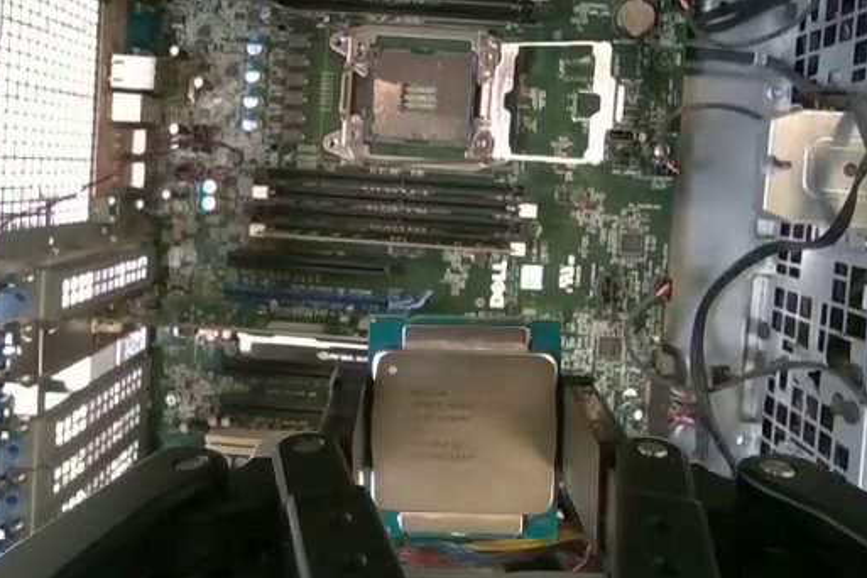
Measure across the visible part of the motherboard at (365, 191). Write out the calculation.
Real span ≈ 28.6 cm
Edges: (156, 180), (669, 207)
Apparent span = √((669 − 156)² + (207 − 180)²) = 514 px
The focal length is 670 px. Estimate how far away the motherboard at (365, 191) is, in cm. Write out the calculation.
Depth = focal length × real span ÷ apparent span = 670 × 28.6 ÷ 514 = 37.3 cm
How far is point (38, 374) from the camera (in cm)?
27.0
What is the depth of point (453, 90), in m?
0.367
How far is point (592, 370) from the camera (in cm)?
37.4
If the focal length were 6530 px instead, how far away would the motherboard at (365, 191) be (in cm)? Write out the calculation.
Depth = focal length × real span ÷ apparent span = 6530 × 28.6 ÷ 514 = 363.3 cm
